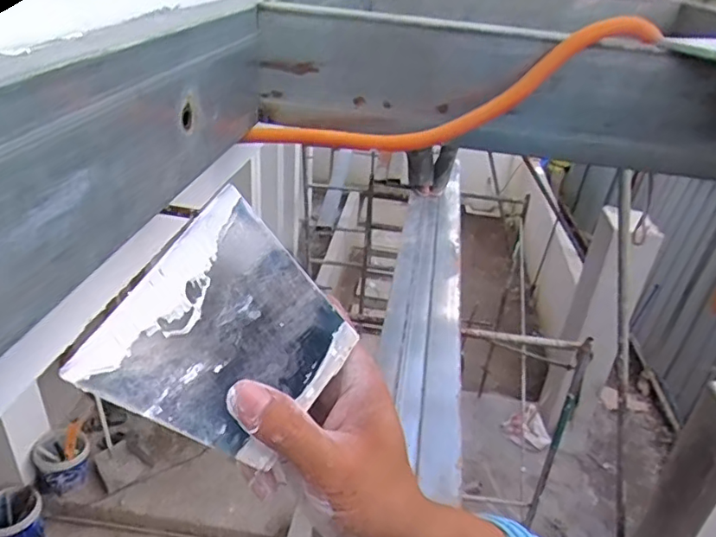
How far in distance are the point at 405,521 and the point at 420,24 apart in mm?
597

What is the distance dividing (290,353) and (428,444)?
193.7 centimetres

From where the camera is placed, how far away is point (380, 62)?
72.4 centimetres

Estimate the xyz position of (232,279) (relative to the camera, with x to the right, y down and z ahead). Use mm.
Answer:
(-59, 5, 266)

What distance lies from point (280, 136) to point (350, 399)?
1.803 feet

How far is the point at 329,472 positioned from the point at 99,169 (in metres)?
0.287

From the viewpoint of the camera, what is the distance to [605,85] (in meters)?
0.710

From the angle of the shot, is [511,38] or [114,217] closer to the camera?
[114,217]

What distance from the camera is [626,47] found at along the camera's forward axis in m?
0.768

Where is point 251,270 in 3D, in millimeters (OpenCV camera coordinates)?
(-51, 1, 269)

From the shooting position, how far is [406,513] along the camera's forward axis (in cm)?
27.6

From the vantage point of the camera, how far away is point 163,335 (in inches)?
10.01

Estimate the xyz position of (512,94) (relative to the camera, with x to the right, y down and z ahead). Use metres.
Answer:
(0.197, -0.221, 0.724)

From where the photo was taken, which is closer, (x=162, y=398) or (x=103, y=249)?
(x=162, y=398)

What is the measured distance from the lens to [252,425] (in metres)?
0.252

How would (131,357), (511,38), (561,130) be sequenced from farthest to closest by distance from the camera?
(561,130) > (511,38) > (131,357)

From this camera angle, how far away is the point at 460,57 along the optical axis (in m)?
0.701

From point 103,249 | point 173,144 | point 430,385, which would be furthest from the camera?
point 430,385

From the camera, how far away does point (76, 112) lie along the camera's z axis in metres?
0.381

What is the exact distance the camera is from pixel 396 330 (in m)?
2.706

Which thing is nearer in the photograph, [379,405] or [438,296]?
[379,405]

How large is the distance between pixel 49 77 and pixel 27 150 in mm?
49

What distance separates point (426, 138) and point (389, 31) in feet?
0.468
